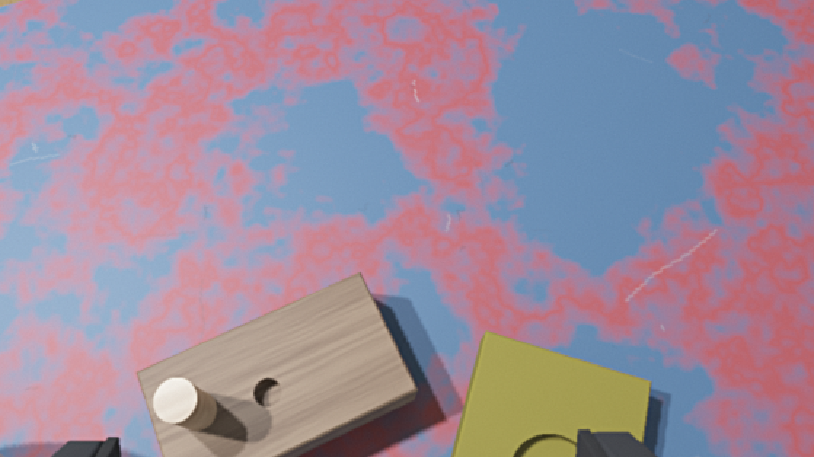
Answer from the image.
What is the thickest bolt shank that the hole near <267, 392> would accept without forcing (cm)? 0.7 centimetres
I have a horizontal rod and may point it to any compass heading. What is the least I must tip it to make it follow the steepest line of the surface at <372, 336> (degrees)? 0 degrees
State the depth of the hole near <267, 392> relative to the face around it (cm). 0.4 centimetres
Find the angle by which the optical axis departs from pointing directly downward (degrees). 22 degrees
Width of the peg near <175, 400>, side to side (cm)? 0.9 centimetres
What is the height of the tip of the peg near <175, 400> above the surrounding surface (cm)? 1.9 centimetres
